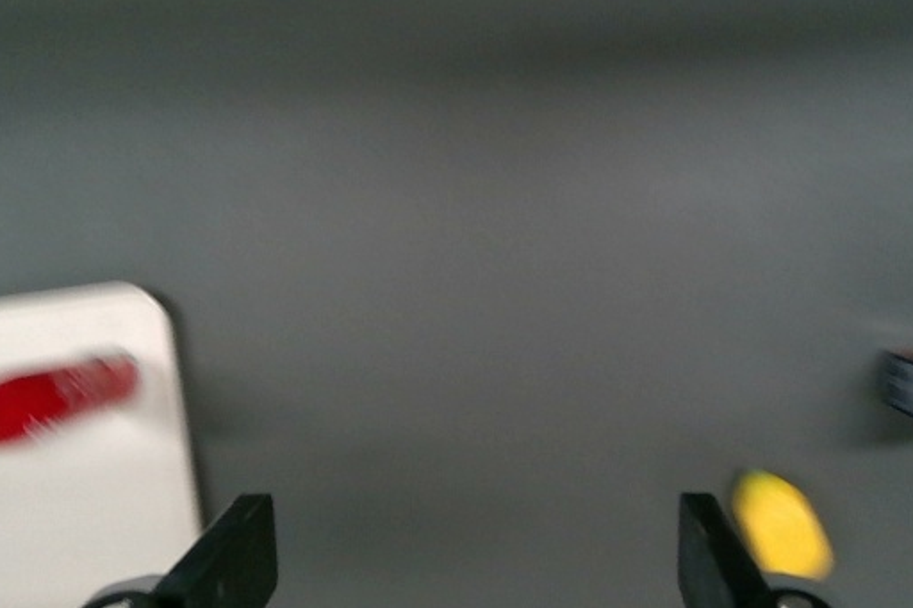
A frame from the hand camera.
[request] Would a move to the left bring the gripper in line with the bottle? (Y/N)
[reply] Y.
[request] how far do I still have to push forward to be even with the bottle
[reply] 0.26 metres.
